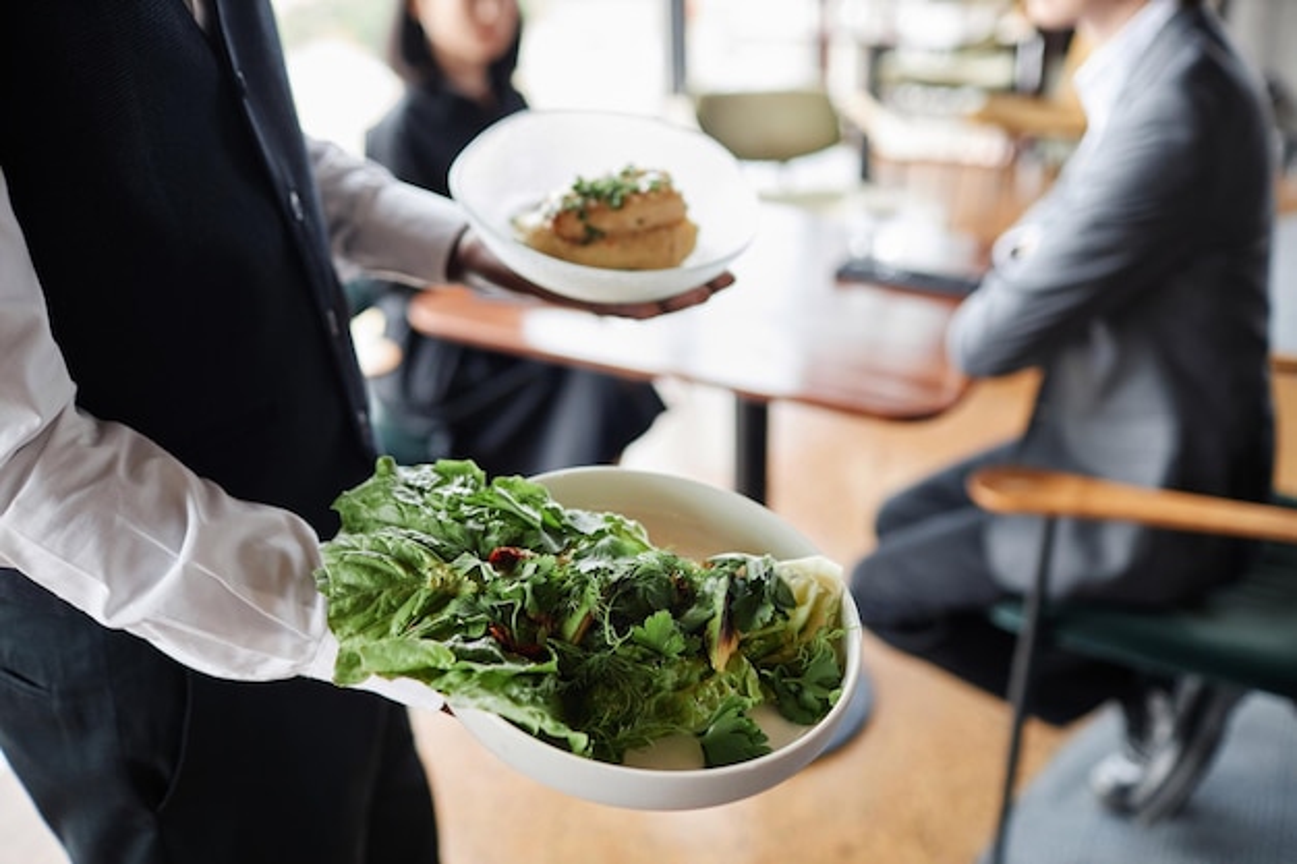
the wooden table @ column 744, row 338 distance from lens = 7.0 ft
